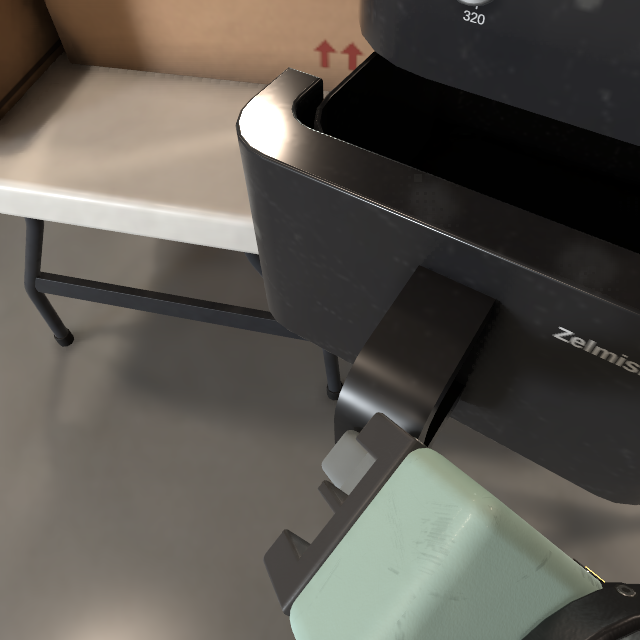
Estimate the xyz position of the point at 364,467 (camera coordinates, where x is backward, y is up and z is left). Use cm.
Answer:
(-20.1, -5.3, -1.6)

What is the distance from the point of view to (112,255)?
4.786ft

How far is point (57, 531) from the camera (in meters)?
1.056

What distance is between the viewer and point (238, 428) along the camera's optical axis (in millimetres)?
1165

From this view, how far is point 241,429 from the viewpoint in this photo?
1163 millimetres

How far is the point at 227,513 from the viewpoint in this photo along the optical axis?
1.064 metres

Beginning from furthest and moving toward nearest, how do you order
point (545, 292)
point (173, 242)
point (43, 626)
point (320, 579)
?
point (173, 242), point (43, 626), point (545, 292), point (320, 579)

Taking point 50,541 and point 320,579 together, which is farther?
point 50,541

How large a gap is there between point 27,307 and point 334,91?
50.82 inches

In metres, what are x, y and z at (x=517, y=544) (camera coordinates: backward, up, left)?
(-0.100, -0.040, -0.035)

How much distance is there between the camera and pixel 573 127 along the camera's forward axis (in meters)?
0.426

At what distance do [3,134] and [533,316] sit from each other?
541 mm

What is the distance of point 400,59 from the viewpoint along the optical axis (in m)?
0.287

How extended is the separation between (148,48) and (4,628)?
96.6 cm

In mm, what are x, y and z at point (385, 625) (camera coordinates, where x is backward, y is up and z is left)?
(-96, -52, -11)

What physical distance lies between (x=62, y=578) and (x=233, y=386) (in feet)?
1.547

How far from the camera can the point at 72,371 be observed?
4.129 ft

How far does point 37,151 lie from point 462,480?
0.554 m

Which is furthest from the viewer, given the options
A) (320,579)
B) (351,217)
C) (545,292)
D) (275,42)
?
(275,42)

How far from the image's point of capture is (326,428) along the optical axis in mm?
1158

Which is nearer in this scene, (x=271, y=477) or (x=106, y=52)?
(x=106, y=52)

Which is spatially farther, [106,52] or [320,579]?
[106,52]

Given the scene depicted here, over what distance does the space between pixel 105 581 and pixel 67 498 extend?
18.4cm
